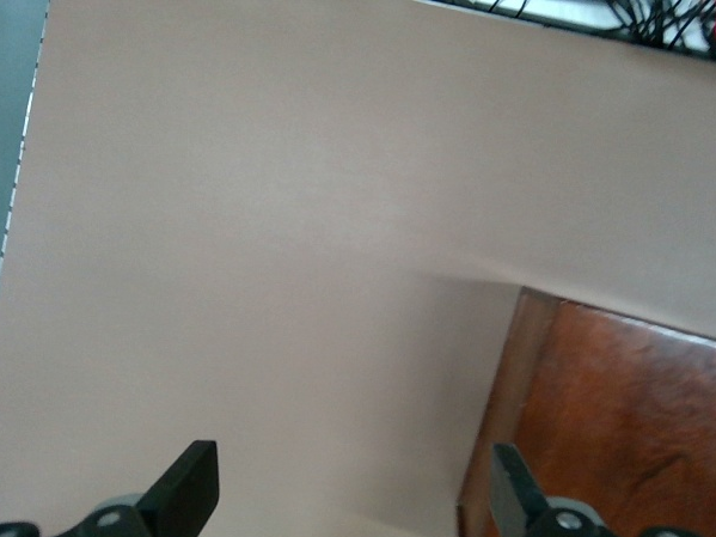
the box located at <643, 444> horizontal side vs hand: right
gripper advance to level with the box located at <643, 444> (centimeters): 27
